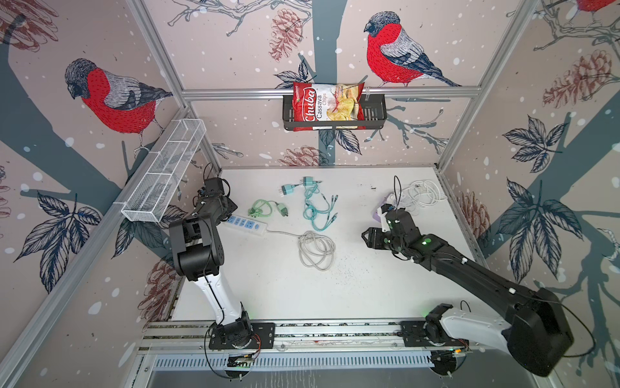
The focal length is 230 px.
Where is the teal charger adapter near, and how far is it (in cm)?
(286, 189), 111.8 cm
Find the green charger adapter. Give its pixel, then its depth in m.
(283, 210), 1.025 m
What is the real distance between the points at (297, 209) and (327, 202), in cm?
14.6
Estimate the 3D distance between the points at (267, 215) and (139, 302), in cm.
51.7
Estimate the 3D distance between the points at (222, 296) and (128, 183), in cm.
44.5
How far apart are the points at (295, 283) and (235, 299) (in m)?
0.25
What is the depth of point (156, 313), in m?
0.81
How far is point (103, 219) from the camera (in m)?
0.61
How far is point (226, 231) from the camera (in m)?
1.01
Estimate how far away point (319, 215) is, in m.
1.05
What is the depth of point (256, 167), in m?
1.29
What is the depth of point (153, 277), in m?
0.80
